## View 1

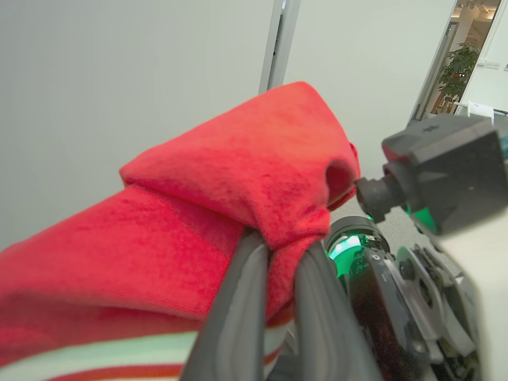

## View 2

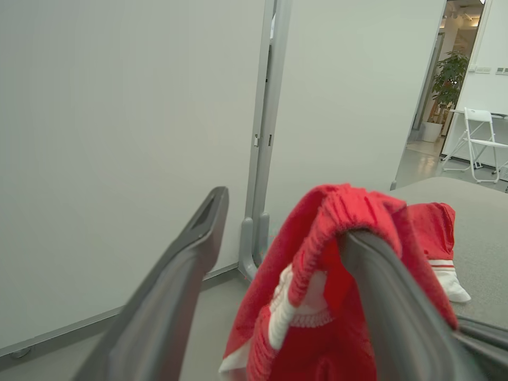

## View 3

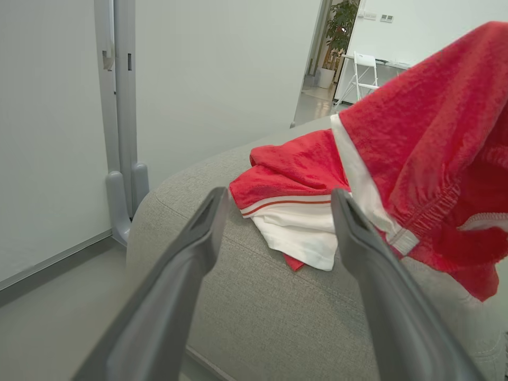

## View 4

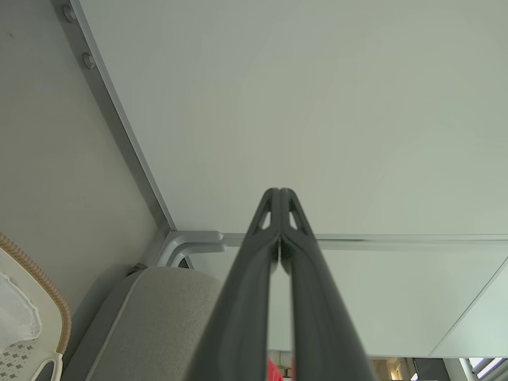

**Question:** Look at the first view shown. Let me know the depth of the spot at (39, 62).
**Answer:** about 43.5 cm

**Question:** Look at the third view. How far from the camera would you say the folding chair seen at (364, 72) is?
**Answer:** about 342.5 cm

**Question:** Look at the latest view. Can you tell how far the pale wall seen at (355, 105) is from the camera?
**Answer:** about 54.7 cm

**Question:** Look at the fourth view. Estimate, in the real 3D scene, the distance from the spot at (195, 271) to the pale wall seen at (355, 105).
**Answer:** about 55.5 cm

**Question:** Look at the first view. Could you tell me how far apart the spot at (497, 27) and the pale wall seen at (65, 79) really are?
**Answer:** about 431.1 cm

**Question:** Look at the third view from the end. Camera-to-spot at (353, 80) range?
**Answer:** about 90.4 cm

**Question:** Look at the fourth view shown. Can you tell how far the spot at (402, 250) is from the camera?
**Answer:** about 84.0 cm

